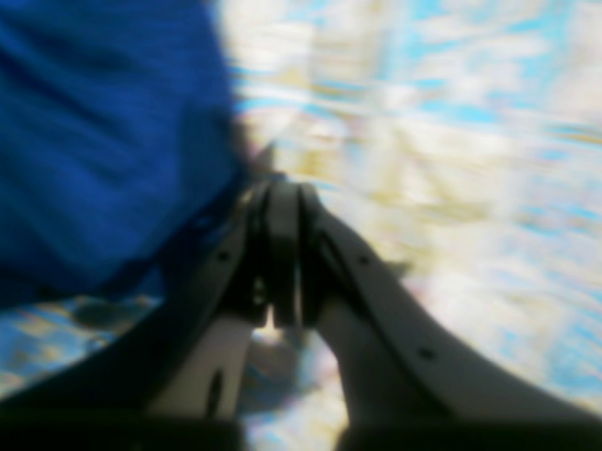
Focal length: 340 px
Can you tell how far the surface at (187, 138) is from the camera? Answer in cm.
14.5 cm or so.
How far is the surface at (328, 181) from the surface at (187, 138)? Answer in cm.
Best guess: 7.2 cm.
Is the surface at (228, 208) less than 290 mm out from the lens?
yes
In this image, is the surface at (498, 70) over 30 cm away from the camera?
no
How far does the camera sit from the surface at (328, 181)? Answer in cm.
It's 17.8 cm away.
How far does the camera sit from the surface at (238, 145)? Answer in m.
0.159 m, roughly.
